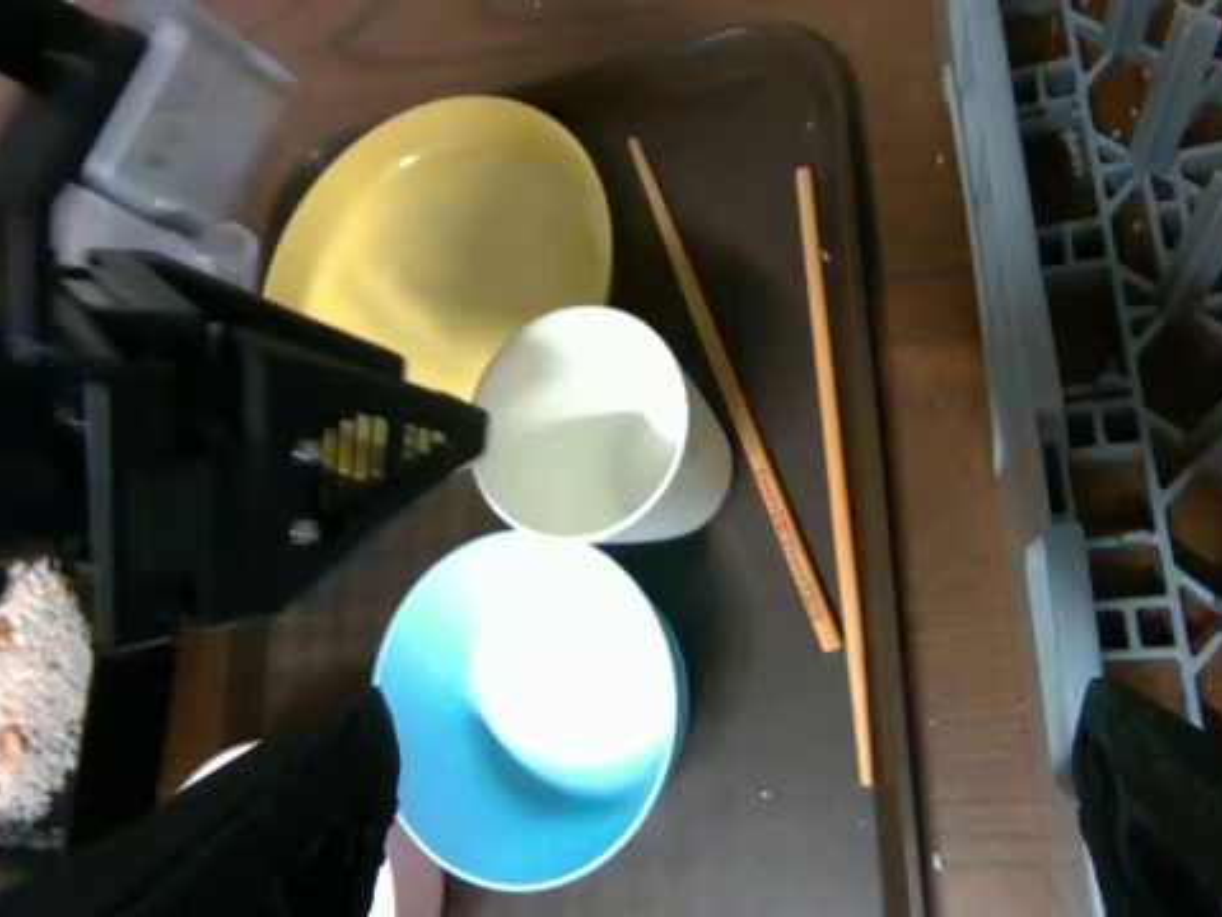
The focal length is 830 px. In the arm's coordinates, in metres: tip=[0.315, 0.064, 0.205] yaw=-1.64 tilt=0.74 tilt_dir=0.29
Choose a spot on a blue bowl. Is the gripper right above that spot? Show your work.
Blue bowl: pixel (518, 818)
Spot straight below the gripper: (903, 703)
Error right in the picture ≈ -0.143 m
Error up in the picture ≈ -0.044 m
Picture right, in the arm's axes = (cos(yaw), sin(yaw)) = (cos(-1.64), sin(-1.64)) = (-0.069, -0.998)
Picture up, in the arm's axes = (-sin(yaw), cos(yaw)) = (0.998, -0.069)
Move = error right * picture right + error up * picture up = -0.143 * (-0.069, -0.998) + (-0.044) * (0.998, -0.069) = (-0.034, 0.146) m
New position = tip + move = (0.315, 0.064) + (-0.034, 0.146) = (0.281, 0.210) m
Distance to move = sqrt((-0.034)^2 + 0.146^2) = 0.150 m
Lined up (within 0.02 m)? 0.150 >= 0.02, so no
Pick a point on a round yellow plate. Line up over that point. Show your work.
Round yellow plate: pixel (446, 240)
Spot straight below the gripper: (903, 703)
Error right in the picture ≈ -0.204 m
Error up in the picture ≈ 0.208 m
Picture right, in the arm's axes = (cos(yaw), sin(yaw)) = (cos(-1.64), sin(-1.64)) = (-0.069, -0.998)
Picture up, in the arm's axes = (-sin(yaw), cos(yaw)) = (0.998, -0.069)
Move = error right * picture right + error up * picture up = -0.204 * (-0.069, -0.998) + 0.208 * (0.998, -0.069) = (0.222, 0.189) m
New position = tip + move = (0.315, 0.064) + (0.222, 0.189) = (0.537, 0.253) m
Distance to move = sqrt(0.222^2 + 0.189^2) = 0.292 m
Lined up before the move (within 0.02 m)? 0.292 >= 0.02, so no
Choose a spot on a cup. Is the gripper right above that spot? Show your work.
Cup: pixel (604, 467)
Spot straight below the gripper: (903, 703)
Error right in the picture ≈ -0.115 m
Error up in the picture ≈ 0.090 m
Picture right, in the arm's axes = (cos(yaw), sin(yaw)) = (cos(-1.64), sin(-1.64)) = (-0.069, -0.998)
Picture up, in the arm's axes = (-sin(yaw), cos(yaw)) = (0.998, -0.069)
Move = error right * picture right + error up * picture up = -0.115 * (-0.069, -0.998) + 0.090 * (0.998, -0.069) = (0.098, 0.109) m
New position = tip + move = (0.315, 0.064) + (0.098, 0.109) = (0.413, 0.173) m
Distance to move = sqrt(0.098^2 + 0.109^2) = 0.147 m
Lined up (within 0.02 m)? 0.147 >= 0.02, so no
